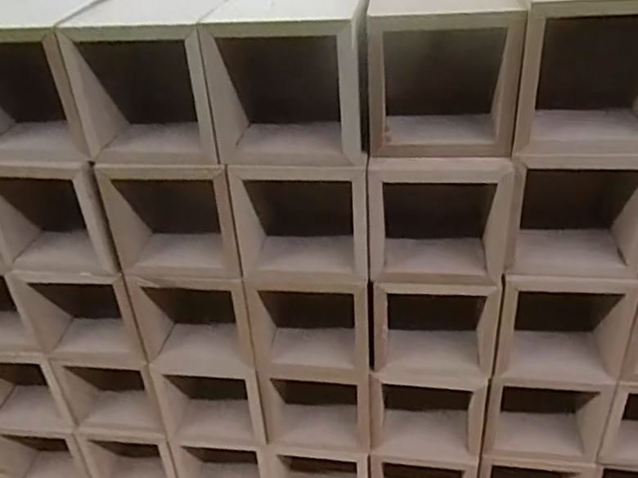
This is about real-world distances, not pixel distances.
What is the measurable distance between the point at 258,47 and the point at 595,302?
21.9 centimetres

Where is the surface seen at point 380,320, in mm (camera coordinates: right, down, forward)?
(31, 41, 308)

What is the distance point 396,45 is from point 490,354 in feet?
0.53

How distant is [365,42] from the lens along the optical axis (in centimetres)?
24.6

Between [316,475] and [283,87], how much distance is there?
0.26m

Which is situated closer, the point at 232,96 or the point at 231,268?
the point at 232,96

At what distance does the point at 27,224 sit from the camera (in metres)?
0.33

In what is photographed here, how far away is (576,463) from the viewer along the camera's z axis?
34.6 cm

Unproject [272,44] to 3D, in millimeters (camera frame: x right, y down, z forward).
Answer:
(-22, -91, 290)

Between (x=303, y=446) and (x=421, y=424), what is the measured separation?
0.07 m

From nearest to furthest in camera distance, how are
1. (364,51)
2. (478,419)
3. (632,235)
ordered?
1. (364,51)
2. (632,235)
3. (478,419)

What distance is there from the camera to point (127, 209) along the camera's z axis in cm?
30.0

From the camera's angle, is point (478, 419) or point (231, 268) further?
point (478, 419)

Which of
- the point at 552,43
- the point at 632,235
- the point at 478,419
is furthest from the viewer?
the point at 552,43

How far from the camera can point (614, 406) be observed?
0.32 metres

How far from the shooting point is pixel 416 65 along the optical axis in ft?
1.01

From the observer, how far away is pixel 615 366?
0.31 metres

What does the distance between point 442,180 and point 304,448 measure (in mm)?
186

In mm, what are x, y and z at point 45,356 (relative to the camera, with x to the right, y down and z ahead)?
(-156, 67, 353)

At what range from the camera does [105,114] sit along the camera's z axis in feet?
0.92

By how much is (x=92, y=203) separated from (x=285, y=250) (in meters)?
0.10

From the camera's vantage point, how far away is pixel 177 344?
1.154ft

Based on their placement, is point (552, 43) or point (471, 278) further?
point (552, 43)
